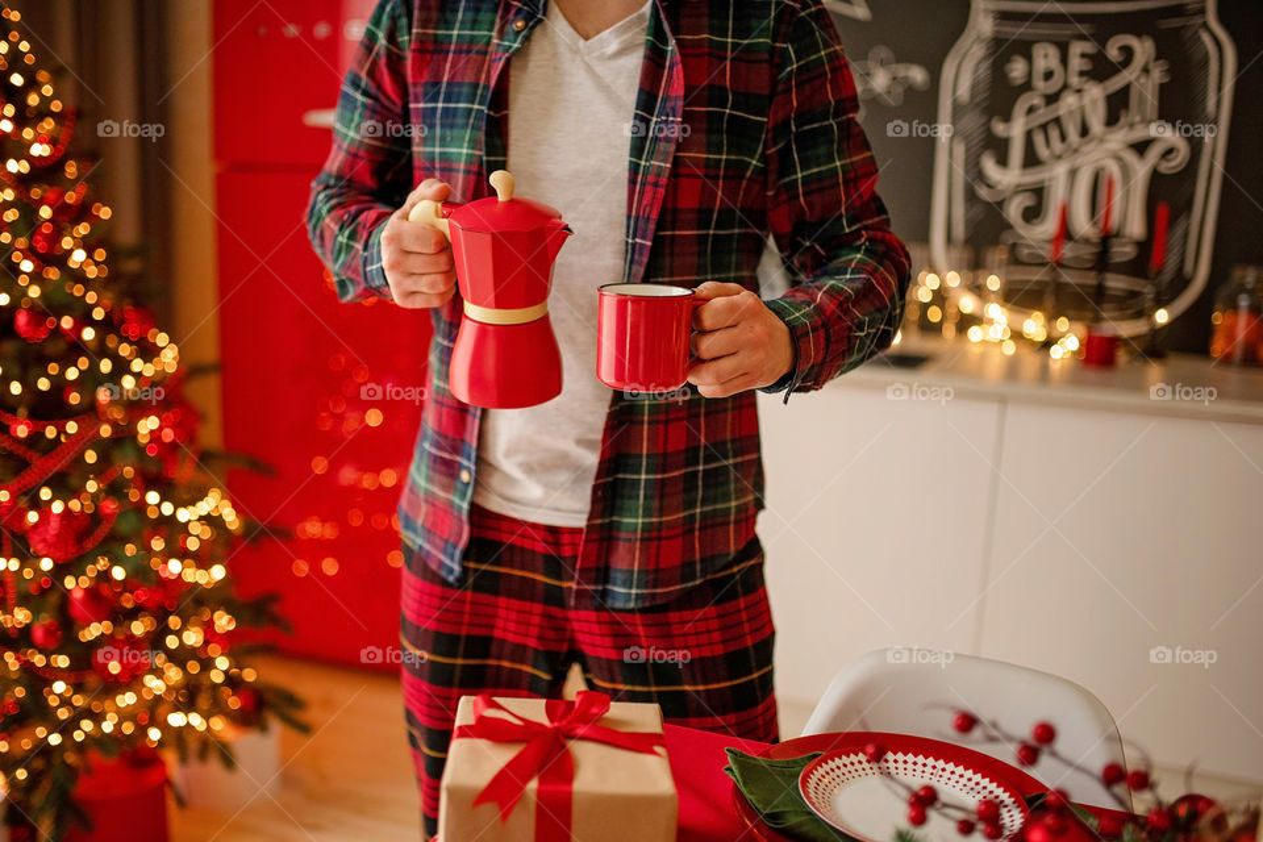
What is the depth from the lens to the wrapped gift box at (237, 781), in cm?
219.5
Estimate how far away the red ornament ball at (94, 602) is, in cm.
177.5
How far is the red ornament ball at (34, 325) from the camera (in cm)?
167.9
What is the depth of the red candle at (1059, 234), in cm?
261.7
